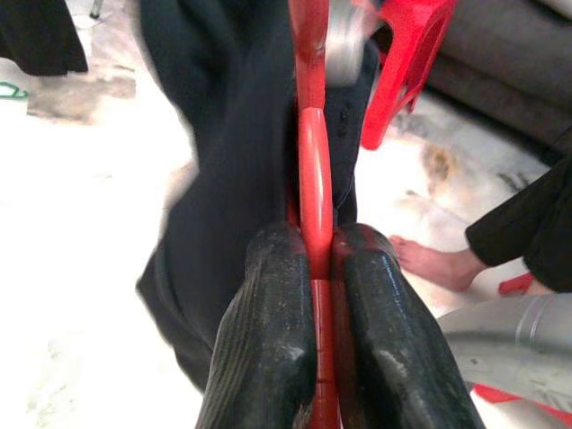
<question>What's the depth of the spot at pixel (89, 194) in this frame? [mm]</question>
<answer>It's roughly 855 mm from the lens.</answer>
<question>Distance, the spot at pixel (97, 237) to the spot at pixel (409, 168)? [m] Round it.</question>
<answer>It comes to 0.88 m.</answer>
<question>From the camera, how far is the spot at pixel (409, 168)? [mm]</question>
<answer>About 1119 mm.</answer>
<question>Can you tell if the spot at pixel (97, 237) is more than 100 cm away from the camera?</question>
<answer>no</answer>
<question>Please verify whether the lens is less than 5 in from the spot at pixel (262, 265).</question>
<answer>yes</answer>
